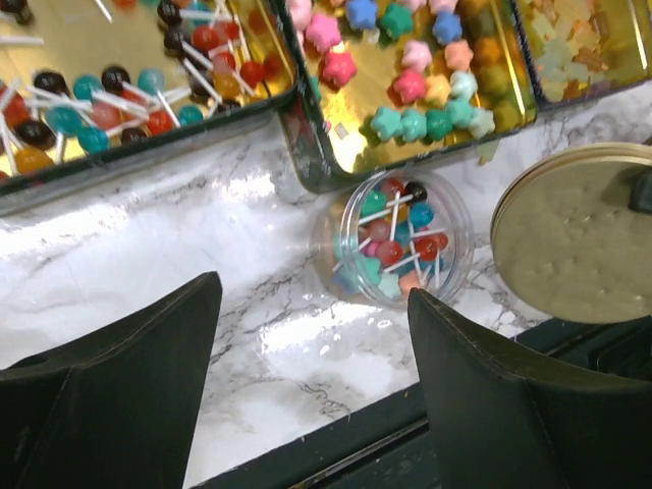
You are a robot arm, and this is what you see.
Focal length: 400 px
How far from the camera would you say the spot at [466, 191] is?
12.7 inches.
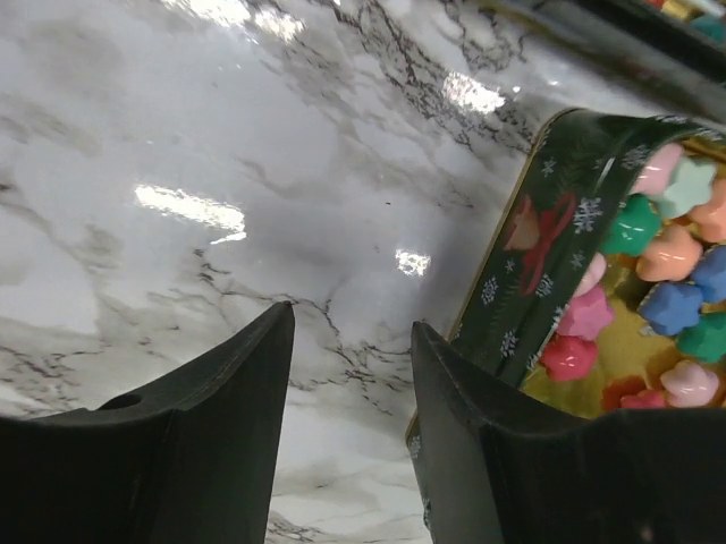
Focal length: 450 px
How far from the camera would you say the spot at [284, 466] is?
8.5 inches.
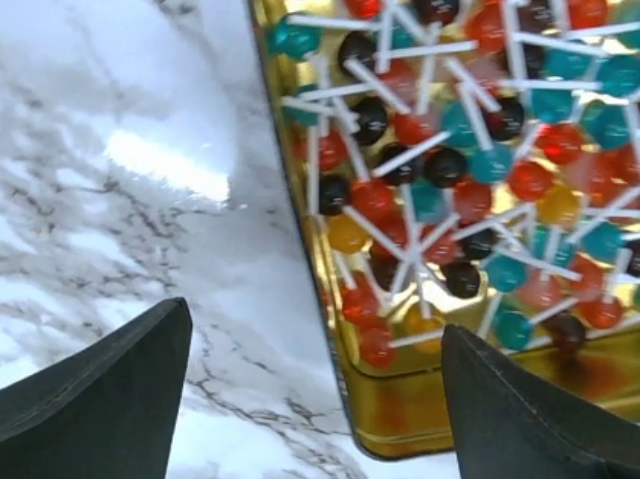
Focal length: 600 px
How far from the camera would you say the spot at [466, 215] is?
7.9 inches.
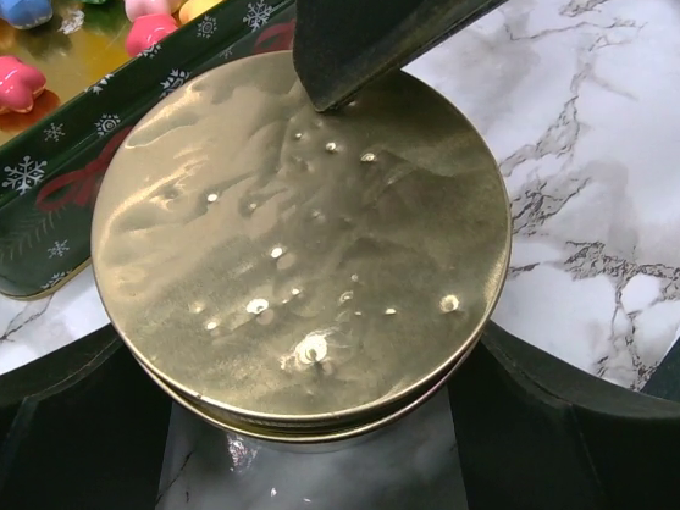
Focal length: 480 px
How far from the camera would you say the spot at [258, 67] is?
4.2 inches.
